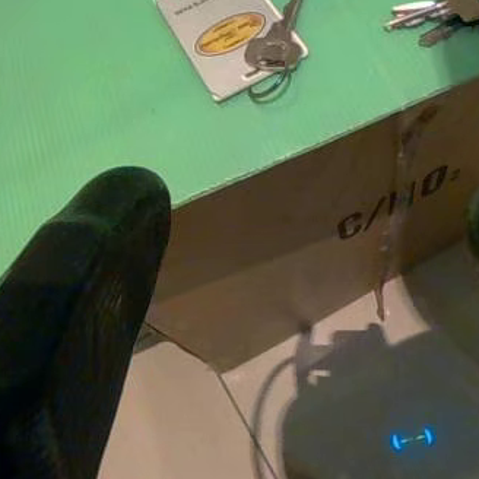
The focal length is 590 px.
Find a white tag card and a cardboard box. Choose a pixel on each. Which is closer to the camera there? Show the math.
White tag card: pixel (218, 28), depth: about 27.2 cm
Cardboard box: pixel (390, 199), depth: about 43.5 cm
Compare the depths: 27.2 < 43.5
Answer: white tag card
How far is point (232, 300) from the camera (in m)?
0.506
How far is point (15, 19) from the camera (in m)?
0.301
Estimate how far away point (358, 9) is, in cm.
26.6
